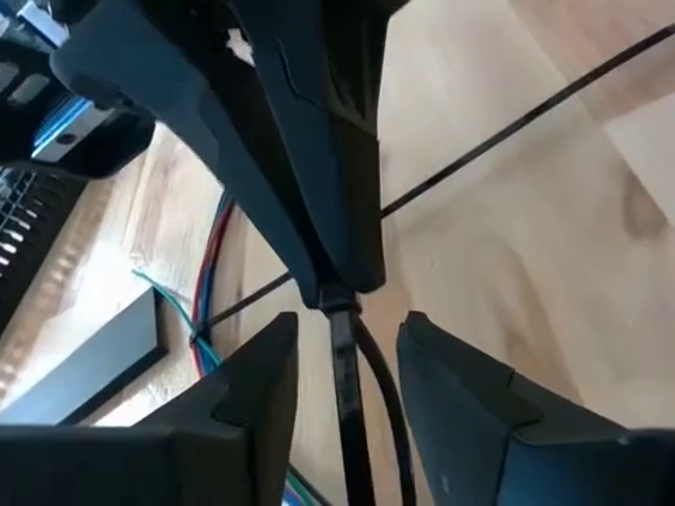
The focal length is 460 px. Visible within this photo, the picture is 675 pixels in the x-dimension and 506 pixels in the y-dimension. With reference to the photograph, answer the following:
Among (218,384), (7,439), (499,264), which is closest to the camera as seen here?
(7,439)

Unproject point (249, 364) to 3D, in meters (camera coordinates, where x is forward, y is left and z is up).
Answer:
(0.076, 0.015, -0.019)

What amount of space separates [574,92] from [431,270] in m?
0.097

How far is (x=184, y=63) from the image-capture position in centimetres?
9.5

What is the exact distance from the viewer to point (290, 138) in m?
0.091

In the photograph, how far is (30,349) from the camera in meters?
0.344

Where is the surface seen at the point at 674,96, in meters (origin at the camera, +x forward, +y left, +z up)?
(0.173, -0.121, 0.057)

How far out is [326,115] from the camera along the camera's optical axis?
0.287 feet

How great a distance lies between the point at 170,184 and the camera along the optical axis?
0.360 metres

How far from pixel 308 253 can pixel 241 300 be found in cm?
15.5

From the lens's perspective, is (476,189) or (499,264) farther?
(476,189)

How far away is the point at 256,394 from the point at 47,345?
0.344m

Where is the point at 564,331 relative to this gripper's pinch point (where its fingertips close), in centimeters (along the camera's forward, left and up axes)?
(4.0, -7.0, -0.5)

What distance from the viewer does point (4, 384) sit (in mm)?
336

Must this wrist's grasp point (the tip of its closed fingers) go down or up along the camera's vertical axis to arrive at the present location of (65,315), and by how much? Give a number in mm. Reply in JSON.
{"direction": "down", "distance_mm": 29}

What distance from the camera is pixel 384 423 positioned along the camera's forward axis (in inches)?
6.45

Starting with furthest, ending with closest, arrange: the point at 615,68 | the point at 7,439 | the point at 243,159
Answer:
the point at 615,68
the point at 243,159
the point at 7,439

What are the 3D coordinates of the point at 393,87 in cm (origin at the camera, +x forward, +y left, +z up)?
(26.7, -3.2, 9.6)

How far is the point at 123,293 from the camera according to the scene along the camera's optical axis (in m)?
0.312

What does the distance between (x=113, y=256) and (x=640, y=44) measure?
0.351 meters

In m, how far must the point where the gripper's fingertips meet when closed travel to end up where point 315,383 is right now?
0.086

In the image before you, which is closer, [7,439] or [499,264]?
[7,439]

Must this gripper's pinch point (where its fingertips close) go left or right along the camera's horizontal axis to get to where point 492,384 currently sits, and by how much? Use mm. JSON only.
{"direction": "right", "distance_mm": 22}

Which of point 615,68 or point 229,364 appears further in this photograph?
point 615,68

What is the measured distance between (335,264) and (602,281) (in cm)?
10.4

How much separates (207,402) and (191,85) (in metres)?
0.068

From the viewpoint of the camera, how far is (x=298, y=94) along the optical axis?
89mm
